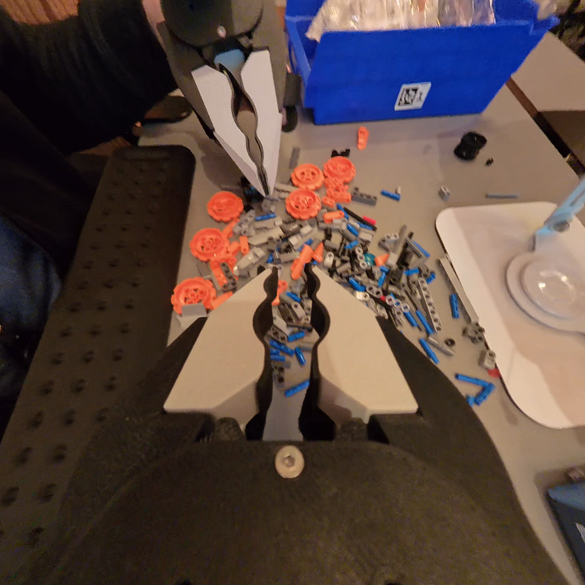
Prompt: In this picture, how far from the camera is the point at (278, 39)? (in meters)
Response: 0.185 meters or so.

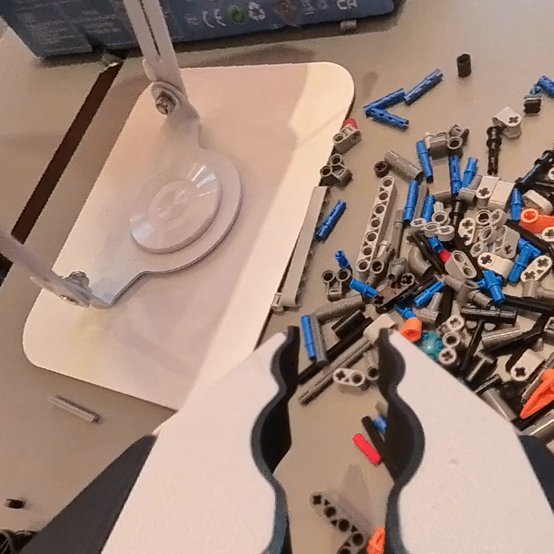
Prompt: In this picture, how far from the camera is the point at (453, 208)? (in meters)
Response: 0.242 meters or so.

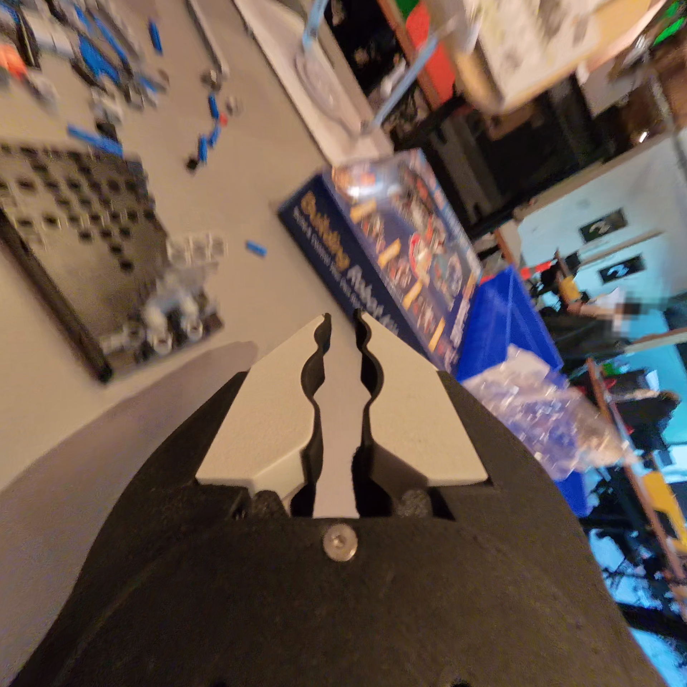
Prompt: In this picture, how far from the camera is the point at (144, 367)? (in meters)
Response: 0.151 meters or so.

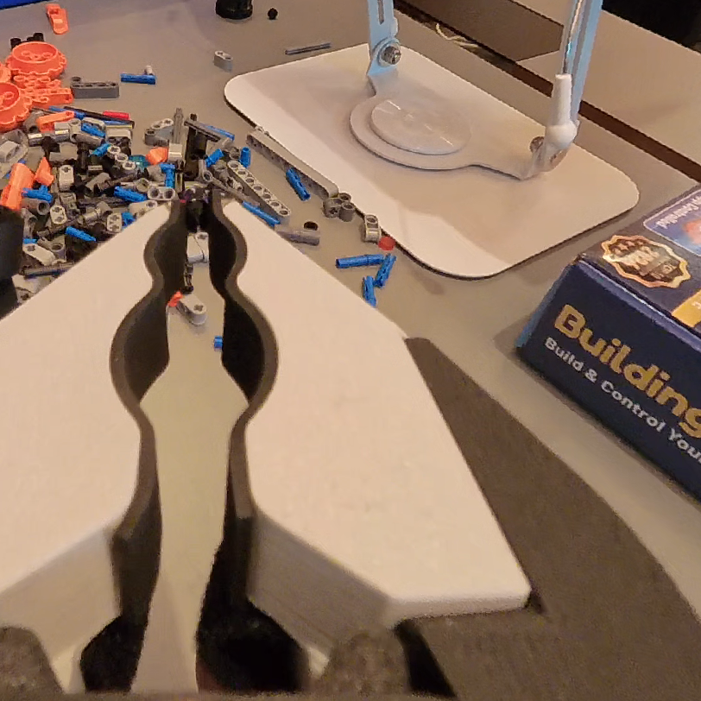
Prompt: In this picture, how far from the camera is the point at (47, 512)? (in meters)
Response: 0.068 meters or so.

